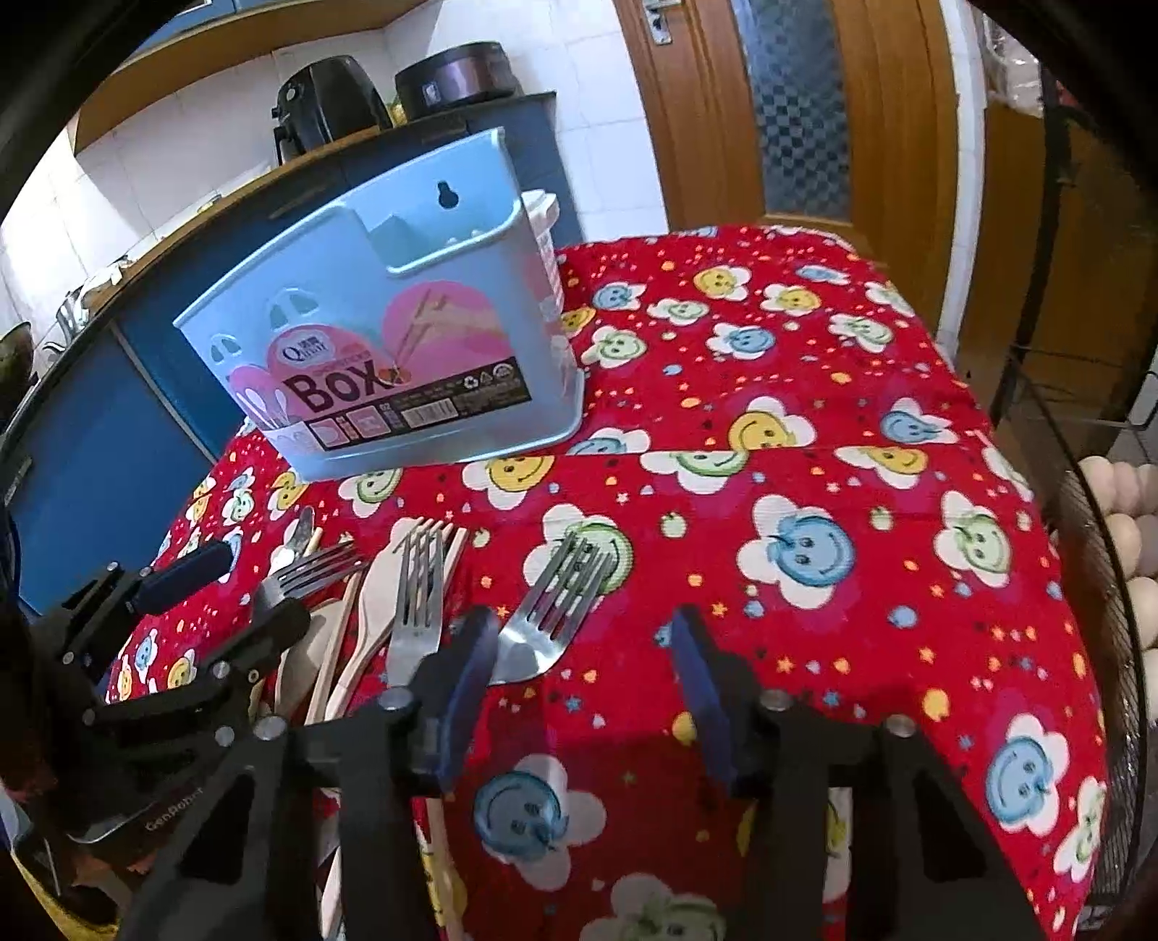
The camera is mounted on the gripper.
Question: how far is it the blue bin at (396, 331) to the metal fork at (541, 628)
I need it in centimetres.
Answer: roughly 12.6 centimetres

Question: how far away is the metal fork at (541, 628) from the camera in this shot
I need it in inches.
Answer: It's about 5.6 inches away.

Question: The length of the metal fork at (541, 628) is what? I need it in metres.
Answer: It comes to about 0.055 metres.

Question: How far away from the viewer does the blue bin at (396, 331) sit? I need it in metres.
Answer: Looks like 0.157 metres.

